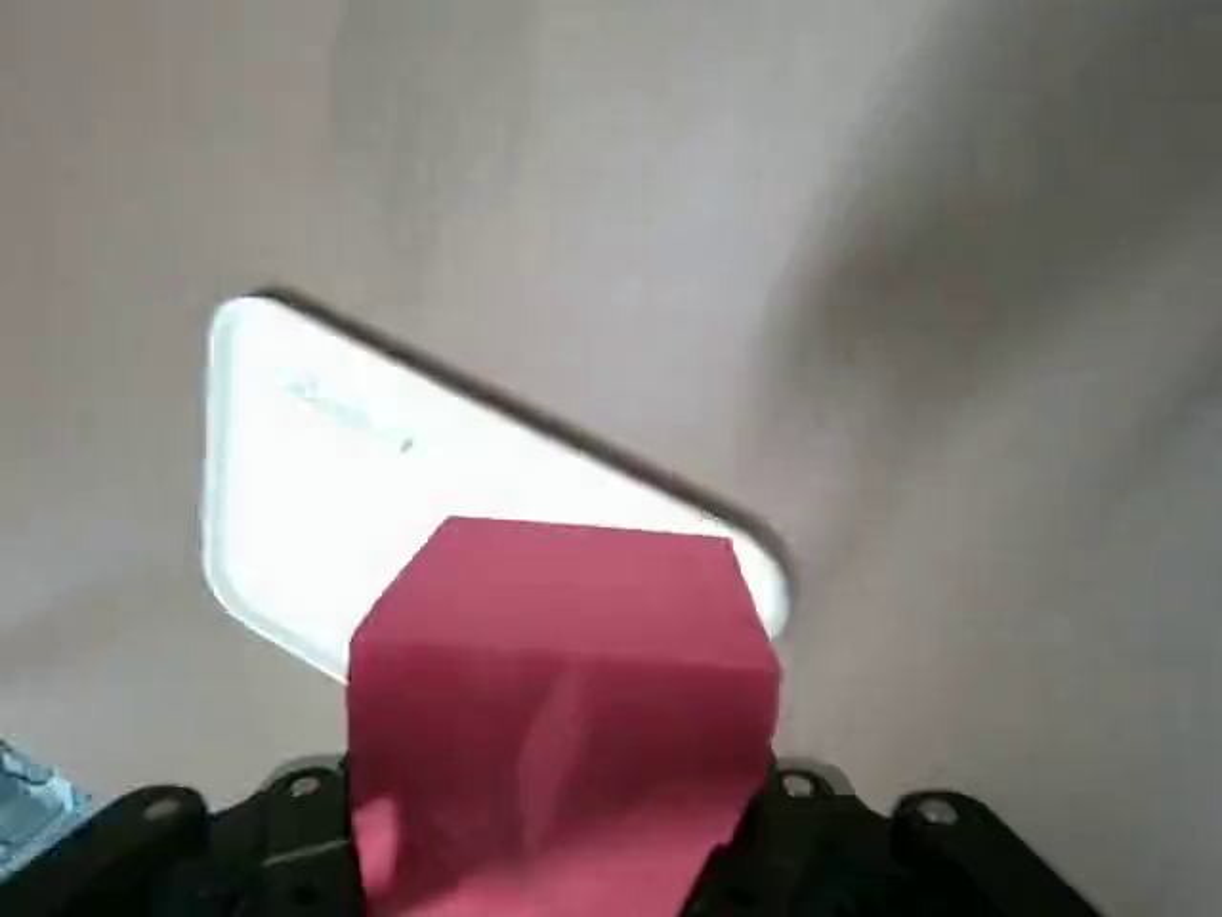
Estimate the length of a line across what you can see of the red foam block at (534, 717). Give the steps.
True span ~ 6.0 cm
Opposite edges: (348, 717), (776, 717)
Span in pixels = 776 - 348 = 428 px
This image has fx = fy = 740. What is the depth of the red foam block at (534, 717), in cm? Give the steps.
Distance from the camera = focal length * true span / span in pixels = 740 * 6.0 / 428 = 10.4 cm
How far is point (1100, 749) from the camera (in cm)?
29.0
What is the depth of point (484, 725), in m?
0.101
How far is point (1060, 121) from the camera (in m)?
0.212
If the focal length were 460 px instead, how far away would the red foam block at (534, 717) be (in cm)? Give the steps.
Distance from the camera = focal length * true span / span in pixels = 460 * 6.0 / 428 = 6.4 cm
